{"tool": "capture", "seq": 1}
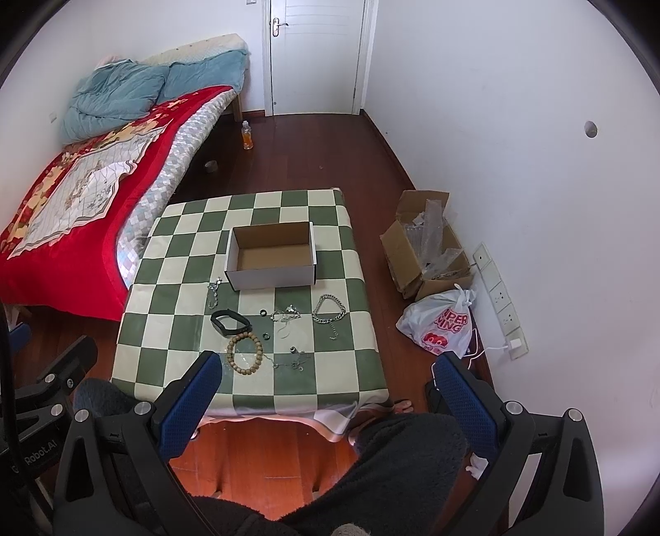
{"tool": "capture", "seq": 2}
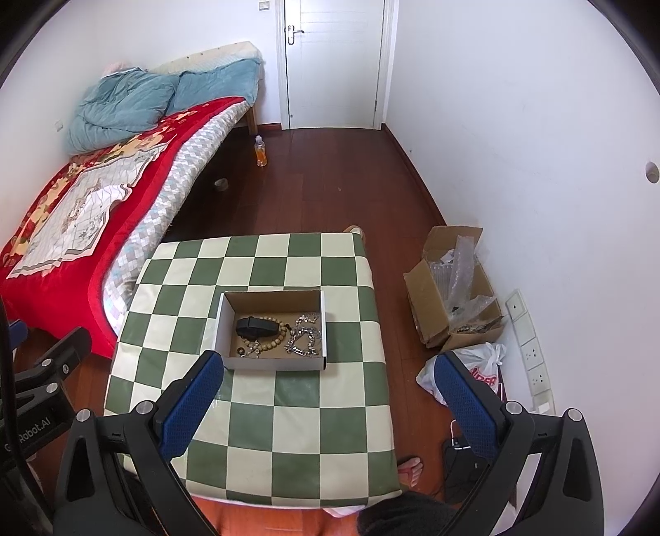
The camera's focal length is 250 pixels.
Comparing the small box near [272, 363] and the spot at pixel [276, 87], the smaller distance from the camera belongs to the small box near [272, 363].
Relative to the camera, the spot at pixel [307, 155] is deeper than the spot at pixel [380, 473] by 1446mm.
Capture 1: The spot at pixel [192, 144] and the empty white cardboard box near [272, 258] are 862mm apart.
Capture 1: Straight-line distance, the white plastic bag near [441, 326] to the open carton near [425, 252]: 385mm.
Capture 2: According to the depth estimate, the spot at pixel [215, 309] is 489mm from the camera.
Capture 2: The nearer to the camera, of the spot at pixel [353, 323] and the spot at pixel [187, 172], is the spot at pixel [353, 323].
